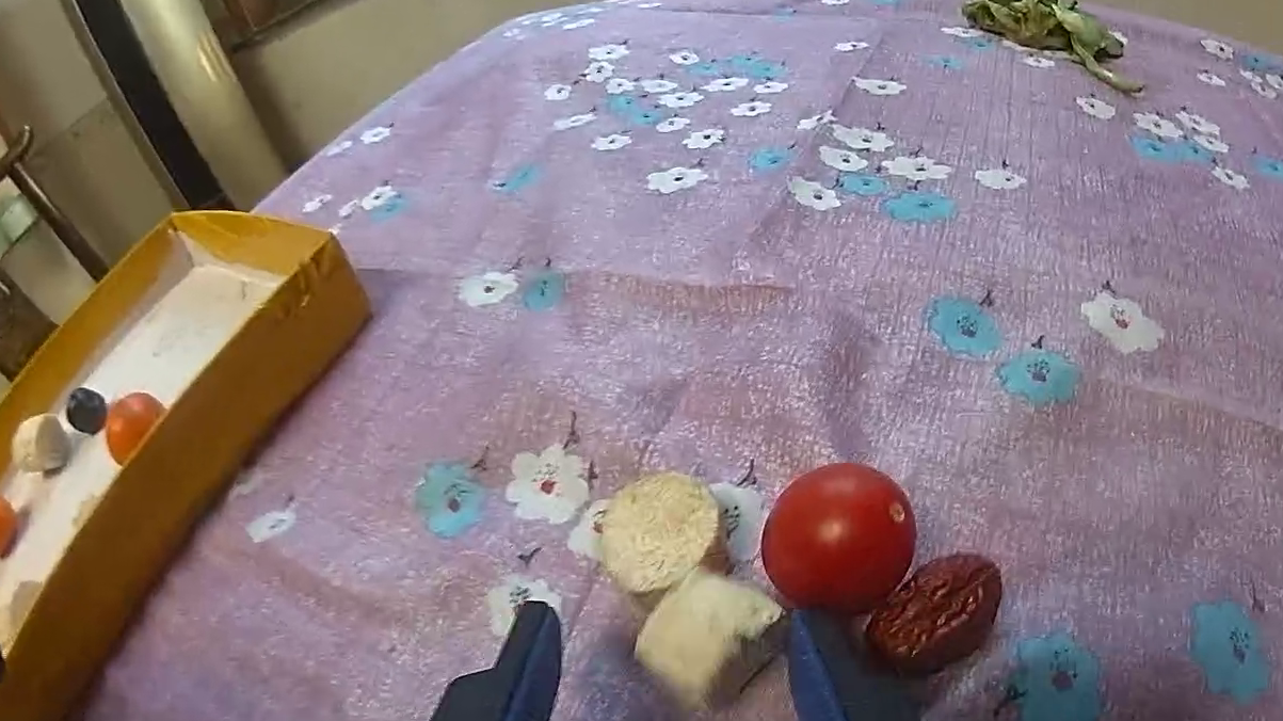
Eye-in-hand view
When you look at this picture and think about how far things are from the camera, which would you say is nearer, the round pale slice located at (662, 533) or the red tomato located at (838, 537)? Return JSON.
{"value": "red tomato"}

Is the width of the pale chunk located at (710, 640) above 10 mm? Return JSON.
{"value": true}

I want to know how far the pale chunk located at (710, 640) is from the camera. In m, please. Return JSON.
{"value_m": 0.113}

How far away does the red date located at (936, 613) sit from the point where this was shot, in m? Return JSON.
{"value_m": 0.113}

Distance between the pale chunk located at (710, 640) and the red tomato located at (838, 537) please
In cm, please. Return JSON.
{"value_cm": 3.0}

